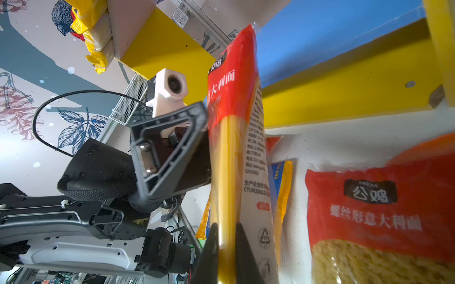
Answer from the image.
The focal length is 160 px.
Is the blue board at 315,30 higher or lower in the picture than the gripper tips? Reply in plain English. In the picture, the blue board at 315,30 appears higher than the gripper tips.
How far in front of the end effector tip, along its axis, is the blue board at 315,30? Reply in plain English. Roughly 20.7 centimeters.
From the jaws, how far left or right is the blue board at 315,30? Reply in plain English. 12.5 centimeters right, approximately.
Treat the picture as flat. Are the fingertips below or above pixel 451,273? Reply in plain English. In the picture, the fingertips are above pixel 451,273.
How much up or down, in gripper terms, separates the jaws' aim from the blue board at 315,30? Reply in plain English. Shift 11.7 centimeters up to line up.
